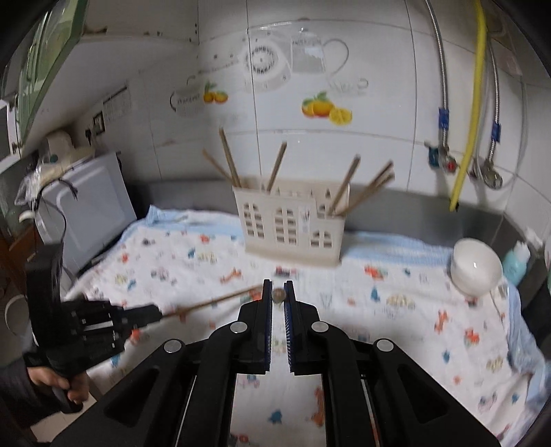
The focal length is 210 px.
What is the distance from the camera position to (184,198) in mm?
544

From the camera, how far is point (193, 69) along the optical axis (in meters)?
0.355

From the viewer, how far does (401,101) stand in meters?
0.291

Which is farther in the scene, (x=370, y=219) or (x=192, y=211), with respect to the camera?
(x=192, y=211)

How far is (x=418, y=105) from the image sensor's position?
0.918 ft

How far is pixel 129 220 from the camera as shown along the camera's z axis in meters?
0.560

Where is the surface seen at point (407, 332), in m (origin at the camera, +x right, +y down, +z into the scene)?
(0.196, 0.147, 0.244)

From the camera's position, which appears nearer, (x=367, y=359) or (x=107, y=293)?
(x=367, y=359)

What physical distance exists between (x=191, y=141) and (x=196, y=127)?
0.043m

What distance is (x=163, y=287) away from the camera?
0.361 meters

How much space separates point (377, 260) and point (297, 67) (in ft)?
1.351

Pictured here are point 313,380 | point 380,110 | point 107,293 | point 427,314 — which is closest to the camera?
point 313,380

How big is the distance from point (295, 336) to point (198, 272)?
13.91 inches

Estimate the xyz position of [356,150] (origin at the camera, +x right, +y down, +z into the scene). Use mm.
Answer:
(164, -168, 378)

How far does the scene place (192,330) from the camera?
0.932ft

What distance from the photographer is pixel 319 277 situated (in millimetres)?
361

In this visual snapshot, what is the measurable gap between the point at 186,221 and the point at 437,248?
642 millimetres
